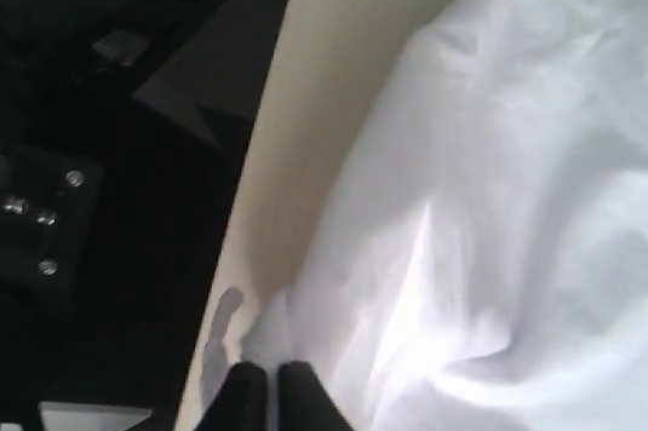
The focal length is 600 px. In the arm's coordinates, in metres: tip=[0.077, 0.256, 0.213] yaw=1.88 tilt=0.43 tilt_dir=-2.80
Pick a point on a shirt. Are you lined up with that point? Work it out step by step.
Shirt: pixel (489, 277)
Where the gripper would land: (265, 330)
Offset right in the image ≈ 0.117 m
Offset up in the image ≈ 0.030 m
Image right, in the arm's axes = (cos(yaw), sin(yaw)) = (cos(1.88), sin(1.88)) = (-0.304, 0.953)
Image up, in the arm's axes = (-sin(yaw), cos(yaw)) = (-0.953, -0.304)
Move = offset right · image right + offset up · image up = 0.117 · (-0.304, 0.953) + 0.030 · (-0.953, -0.304) = (-0.064, 0.102) m
Target = tip + move = (0.077, 0.256) + (-0.064, 0.102) = (0.013, 0.358) m
Length of the move = √((-0.064)² + 0.102²) = 0.120 m
Lined up (within 0.02 m)? 0.120 ≥ 0.02, so no
